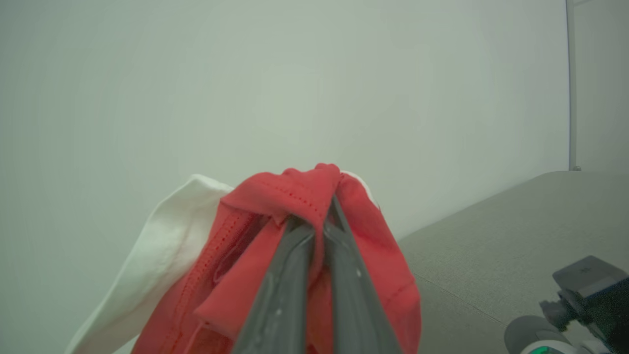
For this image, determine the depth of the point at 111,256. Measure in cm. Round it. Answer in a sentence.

The range from the camera to the point at 111,256 is 46 cm.

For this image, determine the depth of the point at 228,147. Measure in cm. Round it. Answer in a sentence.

The range from the camera to the point at 228,147 is 52 cm.

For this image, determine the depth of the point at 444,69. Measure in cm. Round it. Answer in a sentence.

The range from the camera to the point at 444,69 is 72 cm.

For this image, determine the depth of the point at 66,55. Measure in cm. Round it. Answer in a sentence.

The range from the camera to the point at 66,55 is 38 cm.

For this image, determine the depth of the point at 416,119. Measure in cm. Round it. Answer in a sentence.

The range from the camera to the point at 416,119 is 70 cm.

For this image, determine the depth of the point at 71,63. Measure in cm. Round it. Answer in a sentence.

The range from the camera to the point at 71,63 is 39 cm.

